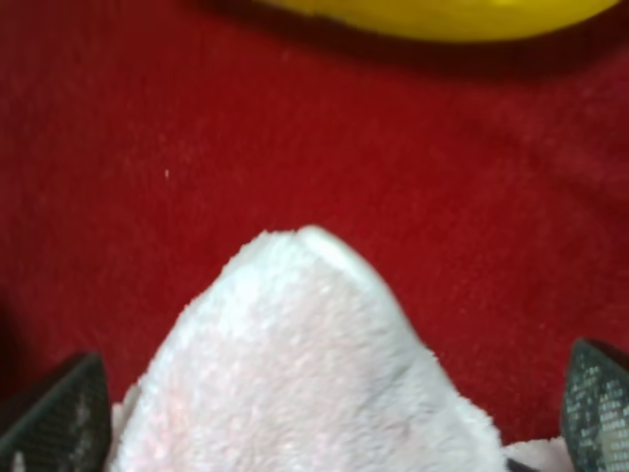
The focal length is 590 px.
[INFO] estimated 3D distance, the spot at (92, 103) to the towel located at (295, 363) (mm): 117
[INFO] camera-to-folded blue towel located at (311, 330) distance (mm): No folded blue towel visible
